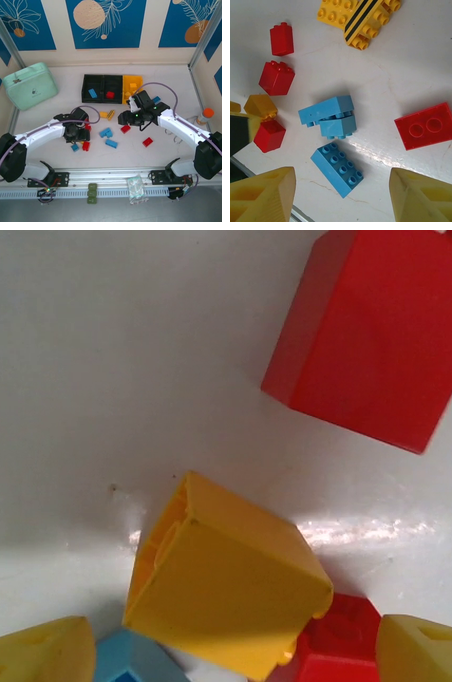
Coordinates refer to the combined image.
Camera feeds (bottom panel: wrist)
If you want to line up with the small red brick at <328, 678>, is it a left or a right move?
right
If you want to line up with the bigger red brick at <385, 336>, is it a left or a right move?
right
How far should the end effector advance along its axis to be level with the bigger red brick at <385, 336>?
0.013 metres
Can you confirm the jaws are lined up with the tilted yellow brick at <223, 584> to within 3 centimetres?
yes
